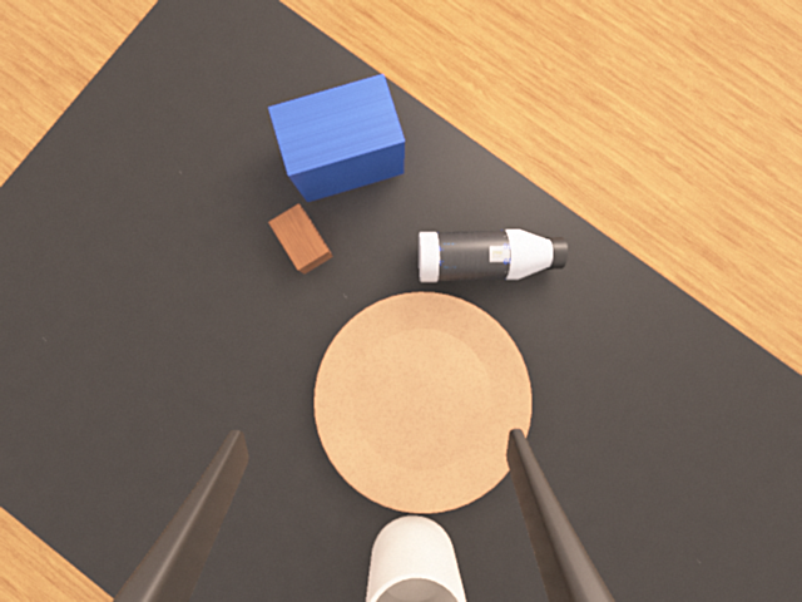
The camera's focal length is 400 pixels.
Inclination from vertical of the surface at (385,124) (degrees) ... 90°
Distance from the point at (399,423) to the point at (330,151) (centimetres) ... 25.5 centimeters
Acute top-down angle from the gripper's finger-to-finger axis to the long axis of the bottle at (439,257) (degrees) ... 1°
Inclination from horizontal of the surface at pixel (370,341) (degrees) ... 17°
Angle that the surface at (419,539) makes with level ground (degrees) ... 90°
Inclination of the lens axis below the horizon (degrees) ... 86°
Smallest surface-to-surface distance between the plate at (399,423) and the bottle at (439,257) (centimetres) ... 1.0 centimeters
